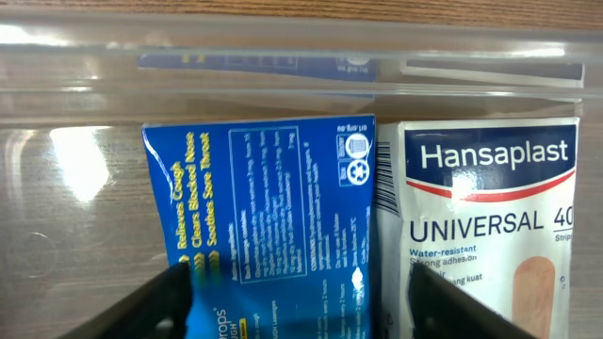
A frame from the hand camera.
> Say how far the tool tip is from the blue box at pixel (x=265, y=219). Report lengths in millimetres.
~22 mm
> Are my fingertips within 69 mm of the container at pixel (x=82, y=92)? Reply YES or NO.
NO
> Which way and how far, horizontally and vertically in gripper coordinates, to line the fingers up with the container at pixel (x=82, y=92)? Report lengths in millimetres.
95 mm to the left / 44 mm up
